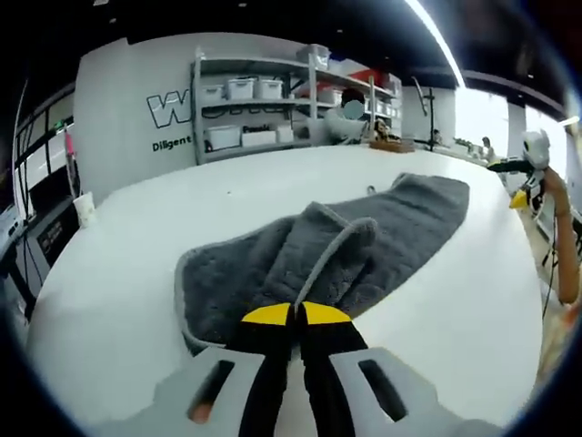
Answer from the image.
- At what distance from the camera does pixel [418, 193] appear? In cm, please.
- It's roughly 33.3 cm from the lens.
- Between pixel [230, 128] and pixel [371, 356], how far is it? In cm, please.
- About 243.1 cm.
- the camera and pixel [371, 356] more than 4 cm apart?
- Yes.
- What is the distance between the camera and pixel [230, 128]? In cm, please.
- It's about 205.4 cm away.
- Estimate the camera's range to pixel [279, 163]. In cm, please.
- It's 71.0 cm away.
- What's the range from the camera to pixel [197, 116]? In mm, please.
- Around 1570 mm.
